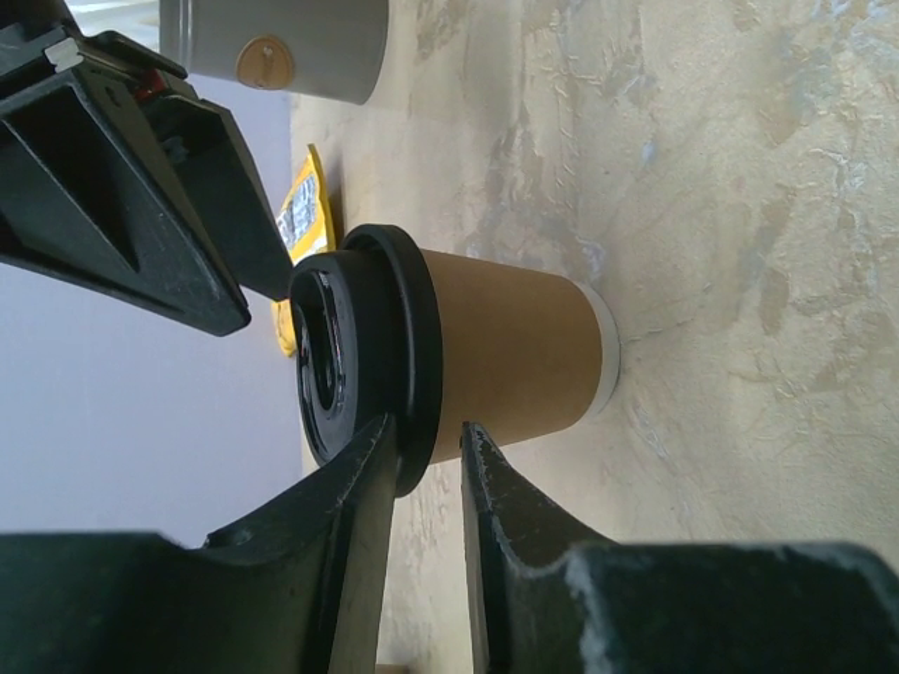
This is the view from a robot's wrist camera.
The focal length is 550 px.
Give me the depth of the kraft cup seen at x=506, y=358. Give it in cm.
I'd estimate 17.6 centimetres.
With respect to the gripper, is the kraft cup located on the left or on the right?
The kraft cup? right.
